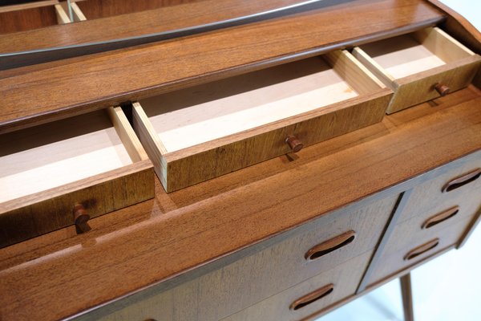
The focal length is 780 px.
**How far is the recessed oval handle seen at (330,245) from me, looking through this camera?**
Somewhere near 1152 millimeters.

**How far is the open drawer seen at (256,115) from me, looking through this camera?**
Somewhere near 1130 millimeters.

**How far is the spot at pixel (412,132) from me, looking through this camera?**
Somewhere near 1174 millimeters.

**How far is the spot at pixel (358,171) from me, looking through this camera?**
Somewhere near 1102 millimeters.

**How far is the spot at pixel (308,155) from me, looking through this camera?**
Somewhere near 1117 millimeters.

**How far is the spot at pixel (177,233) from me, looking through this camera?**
Somewhere near 997 millimeters.

